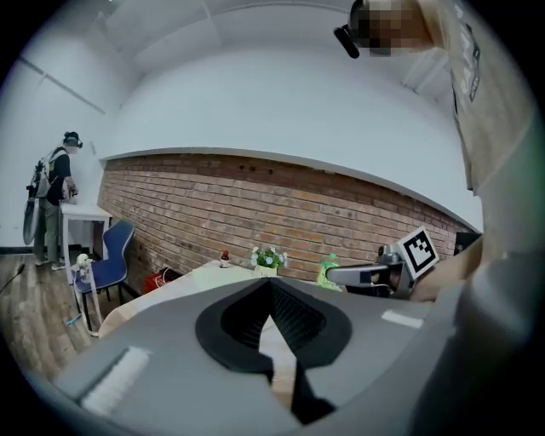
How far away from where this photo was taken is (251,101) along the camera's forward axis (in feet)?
2.280

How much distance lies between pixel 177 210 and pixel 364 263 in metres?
1.341

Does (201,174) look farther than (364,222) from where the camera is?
Yes

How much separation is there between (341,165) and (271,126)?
461 mm

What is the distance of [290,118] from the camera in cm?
66.3

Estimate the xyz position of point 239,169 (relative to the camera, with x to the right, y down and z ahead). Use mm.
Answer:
(-206, -311, 807)

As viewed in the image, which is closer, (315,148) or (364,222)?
(315,148)

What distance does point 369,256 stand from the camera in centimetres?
70.3

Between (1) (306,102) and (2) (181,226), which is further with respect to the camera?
(2) (181,226)

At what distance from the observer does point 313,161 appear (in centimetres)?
64.8

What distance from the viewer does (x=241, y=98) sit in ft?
2.312

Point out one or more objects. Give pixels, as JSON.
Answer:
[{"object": "person", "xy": [55, 197]}]

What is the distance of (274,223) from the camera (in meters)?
0.764

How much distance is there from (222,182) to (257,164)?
0.849 feet

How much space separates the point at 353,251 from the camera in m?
0.715

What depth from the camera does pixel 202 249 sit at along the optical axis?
0.785 m

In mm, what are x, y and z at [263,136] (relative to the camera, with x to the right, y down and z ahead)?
(-42, -453, 664)

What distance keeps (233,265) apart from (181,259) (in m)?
0.408
